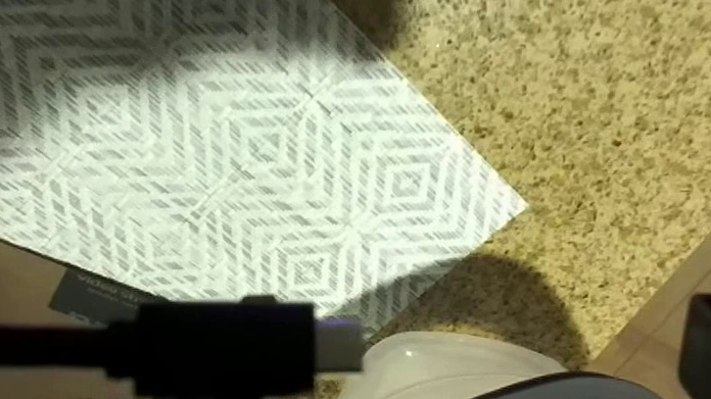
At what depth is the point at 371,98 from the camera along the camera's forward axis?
1.130 ft

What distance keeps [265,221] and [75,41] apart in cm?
11.7

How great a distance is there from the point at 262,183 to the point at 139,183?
0.184 ft

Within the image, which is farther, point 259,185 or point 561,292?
point 561,292

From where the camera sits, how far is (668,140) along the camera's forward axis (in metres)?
0.379

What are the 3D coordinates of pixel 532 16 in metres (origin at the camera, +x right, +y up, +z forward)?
(0.078, 0.081, 0.339)

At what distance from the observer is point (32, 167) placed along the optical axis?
0.333m

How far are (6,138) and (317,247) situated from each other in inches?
5.91

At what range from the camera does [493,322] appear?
41.4cm

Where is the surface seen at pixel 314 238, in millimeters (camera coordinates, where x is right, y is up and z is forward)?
(-21, -20, 372)

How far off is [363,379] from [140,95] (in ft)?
0.585

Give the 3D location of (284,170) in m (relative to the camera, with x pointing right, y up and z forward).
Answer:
(-0.034, 0.013, 0.353)

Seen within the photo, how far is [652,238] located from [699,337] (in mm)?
266

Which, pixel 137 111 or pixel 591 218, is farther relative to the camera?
pixel 591 218

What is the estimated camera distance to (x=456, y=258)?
391 millimetres

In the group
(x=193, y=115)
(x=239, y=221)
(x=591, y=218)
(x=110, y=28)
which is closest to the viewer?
(x=110, y=28)

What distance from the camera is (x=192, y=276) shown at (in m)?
0.370

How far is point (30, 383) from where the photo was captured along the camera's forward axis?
0.277 meters

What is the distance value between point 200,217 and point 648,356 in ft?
4.909

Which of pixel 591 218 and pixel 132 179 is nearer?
pixel 132 179

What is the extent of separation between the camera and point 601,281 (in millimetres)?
412

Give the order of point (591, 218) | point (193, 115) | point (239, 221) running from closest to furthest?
point (193, 115), point (239, 221), point (591, 218)

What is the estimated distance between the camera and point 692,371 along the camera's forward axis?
0.513 feet
